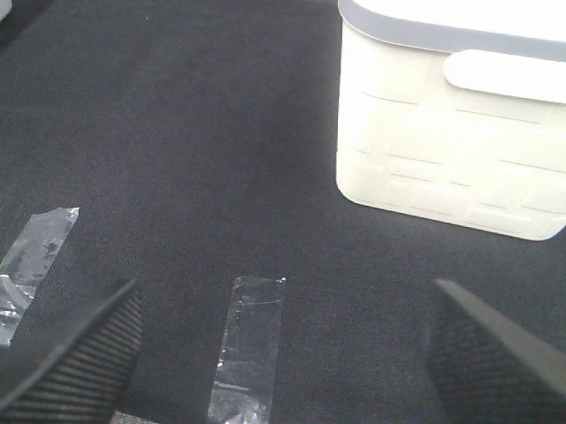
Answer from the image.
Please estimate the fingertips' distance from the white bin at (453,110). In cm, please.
23.7 centimetres
